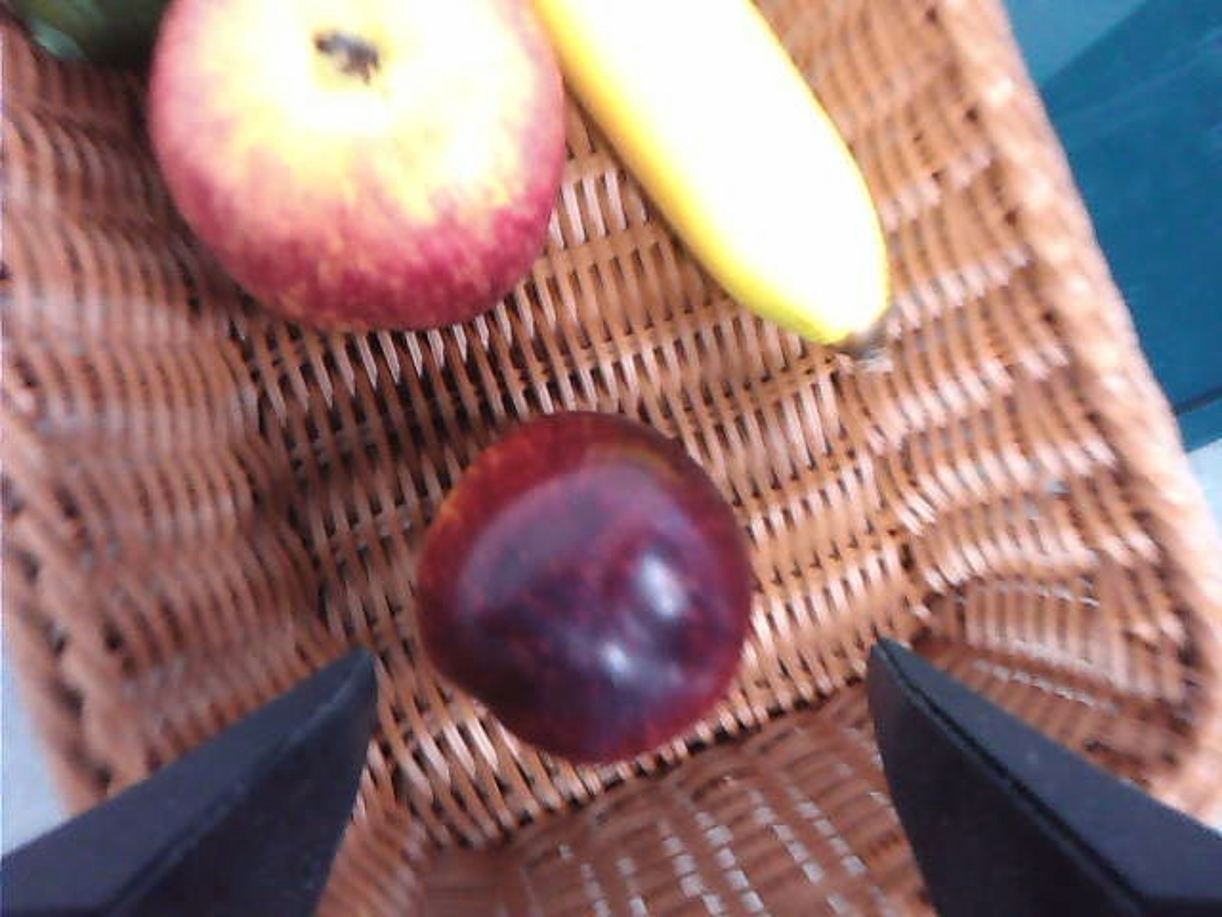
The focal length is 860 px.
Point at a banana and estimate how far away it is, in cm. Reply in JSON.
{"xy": [707, 109], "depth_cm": 16.8}
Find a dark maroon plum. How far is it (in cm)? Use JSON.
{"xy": [587, 574], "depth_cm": 13.7}
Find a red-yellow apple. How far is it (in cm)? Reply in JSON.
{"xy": [363, 151], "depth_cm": 13.1}
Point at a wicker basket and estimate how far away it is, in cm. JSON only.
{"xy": [226, 476], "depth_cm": 17.4}
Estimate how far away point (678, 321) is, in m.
0.205
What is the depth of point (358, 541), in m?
0.190
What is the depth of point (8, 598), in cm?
13.3
